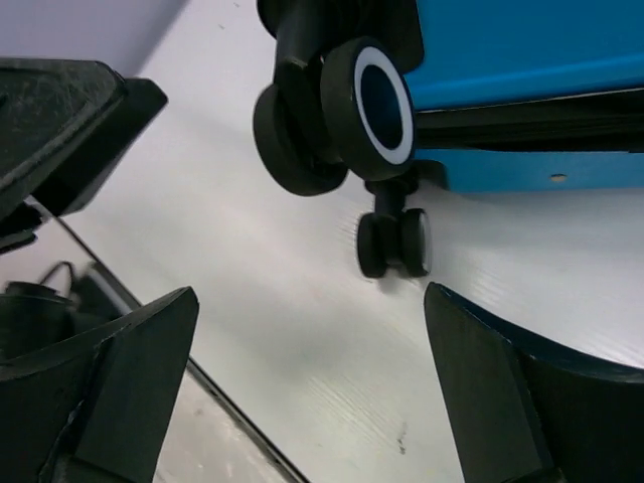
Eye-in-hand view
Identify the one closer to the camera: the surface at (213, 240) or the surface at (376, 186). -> the surface at (376, 186)
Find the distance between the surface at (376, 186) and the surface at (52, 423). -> 247 mm
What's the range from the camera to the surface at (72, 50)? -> 536 mm
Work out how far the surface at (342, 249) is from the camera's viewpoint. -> 362 mm
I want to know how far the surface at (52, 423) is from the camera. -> 71 mm
